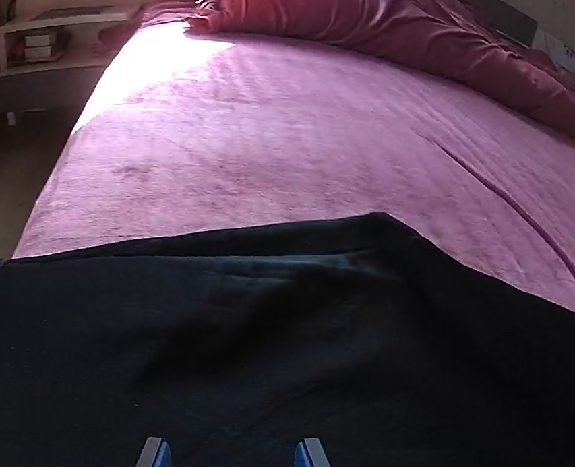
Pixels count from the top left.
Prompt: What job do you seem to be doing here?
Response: I seem to be handling or folding a dark piece of fabric laid out on a bed.

Prompt: Please tell me the depth of the black pants at [241, 379] as seen from the camera. (Unit: centimeters)
Response: 20.3

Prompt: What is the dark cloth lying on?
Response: The dark cloth is lying on a pink bed cover.

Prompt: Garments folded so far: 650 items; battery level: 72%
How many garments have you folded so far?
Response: 650 items

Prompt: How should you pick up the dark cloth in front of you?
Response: Pinch an edge and lift gently.

